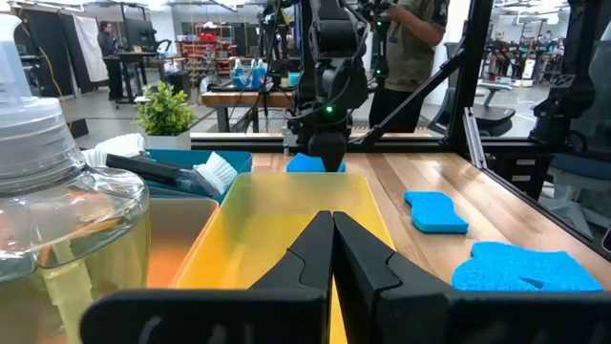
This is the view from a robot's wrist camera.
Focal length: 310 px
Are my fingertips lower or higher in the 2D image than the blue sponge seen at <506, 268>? Higher
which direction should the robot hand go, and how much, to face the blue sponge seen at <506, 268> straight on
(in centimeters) 21.8 cm right, 16.6 cm down
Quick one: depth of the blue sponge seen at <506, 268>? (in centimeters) Approximately 35.3 cm
